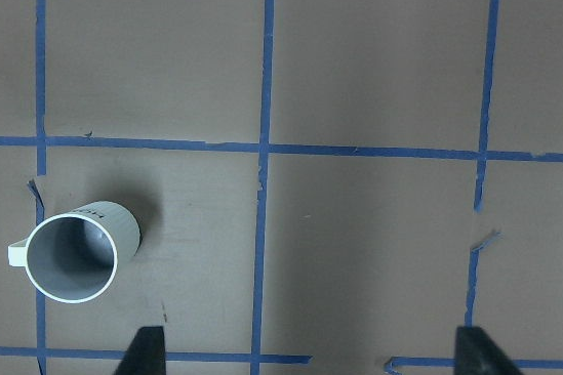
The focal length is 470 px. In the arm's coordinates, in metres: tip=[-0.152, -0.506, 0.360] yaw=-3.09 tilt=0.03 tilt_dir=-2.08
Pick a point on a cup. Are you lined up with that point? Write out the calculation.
Cup: at (72, 255)
Going straight down, the gripper lands at: (275, 193)
Error right in the picture ≈ -0.222 m
Error up in the picture ≈ -0.063 m
Picture right, in the arm's axes = (cos(yaw), sin(yaw)) = (cos(-3.09), sin(-3.09)) = (-0.999, -0.052)
Picture up, in the arm's axes = (-sin(yaw), cos(yaw)) = (0.052, -0.999)
Move = error right · picture right + error up · picture up = -0.222 · (-0.999, -0.052) + (-0.063) · (0.052, -0.999) = (0.219, 0.074) m
New position = tip + move = (-0.152, -0.506) + (0.219, 0.074) = (0.067, -0.432) m
Distance to move = √(0.219² + 0.074²) = 0.231 m
Lined up (within 0.02 m)? 0.231 ≥ 0.02, so no
